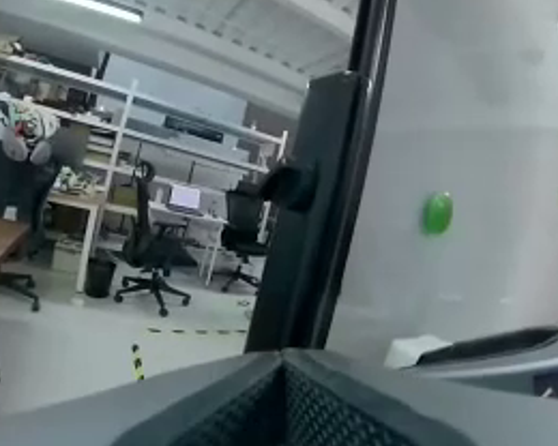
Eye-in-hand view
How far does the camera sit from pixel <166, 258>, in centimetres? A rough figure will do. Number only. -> 273
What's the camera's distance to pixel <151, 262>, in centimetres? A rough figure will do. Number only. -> 267
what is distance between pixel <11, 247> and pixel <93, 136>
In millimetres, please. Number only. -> 2888
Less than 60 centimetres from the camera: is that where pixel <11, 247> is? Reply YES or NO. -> NO
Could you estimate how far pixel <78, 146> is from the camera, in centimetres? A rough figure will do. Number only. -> 289
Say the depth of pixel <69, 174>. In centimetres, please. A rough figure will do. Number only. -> 278
